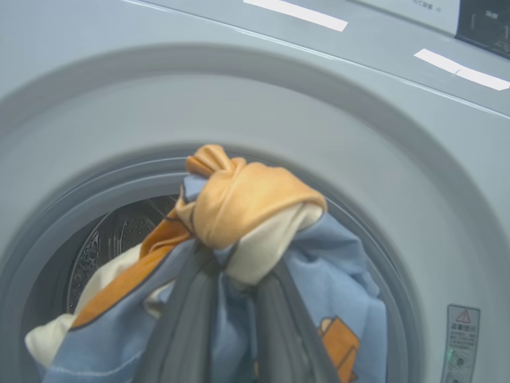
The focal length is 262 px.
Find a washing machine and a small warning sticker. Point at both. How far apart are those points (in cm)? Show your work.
Washing machine: at (380, 159), depth ~ 16.3 cm
Small warning sticker: at (461, 335), depth ~ 17.2 cm
Gap in the image plane ~ 13.7 cm
Depth gap = 17.2 - 16.3 = 0.9 cm
Straight-line distance = sqrt(gap in the image plane**2 + depth gap**2) = sqrt(13.7**2 + 0.9**2) = 13.7 cm
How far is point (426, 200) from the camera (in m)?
0.163
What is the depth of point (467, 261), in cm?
16.5
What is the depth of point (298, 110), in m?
0.167
